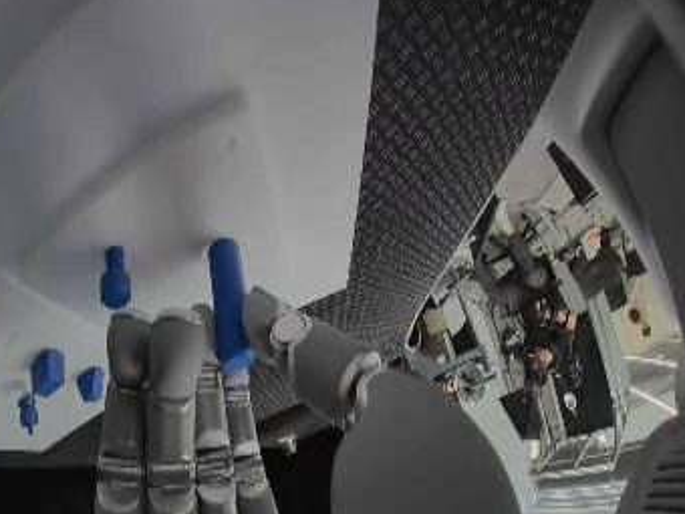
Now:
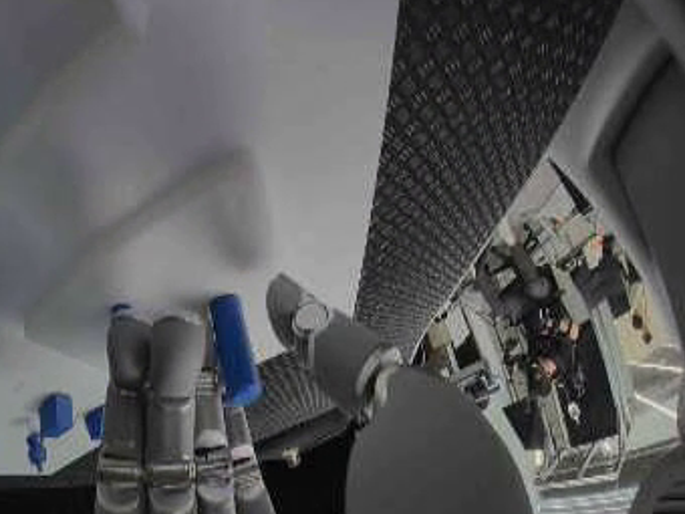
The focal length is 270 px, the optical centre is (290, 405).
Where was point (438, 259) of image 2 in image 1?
[431, 227]
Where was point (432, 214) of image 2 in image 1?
[424, 174]
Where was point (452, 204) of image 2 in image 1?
[443, 165]
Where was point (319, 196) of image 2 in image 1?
[310, 144]
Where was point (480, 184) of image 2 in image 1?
[471, 145]
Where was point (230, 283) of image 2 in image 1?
[227, 228]
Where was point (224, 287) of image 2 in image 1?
[221, 231]
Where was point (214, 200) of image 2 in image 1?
[208, 142]
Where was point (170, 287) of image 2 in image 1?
[163, 233]
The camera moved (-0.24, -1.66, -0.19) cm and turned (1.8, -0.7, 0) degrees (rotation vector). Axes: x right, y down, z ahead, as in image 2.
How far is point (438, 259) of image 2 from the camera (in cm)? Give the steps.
Same point in image 1: (431, 227)
Lens distortion: too large to triangulate
Depth by eye ≈ 18.3 cm
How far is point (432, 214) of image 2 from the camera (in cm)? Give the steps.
Same point in image 1: (424, 174)
Lens distortion: too large to triangulate
Depth by eye ≈ 13.5 cm
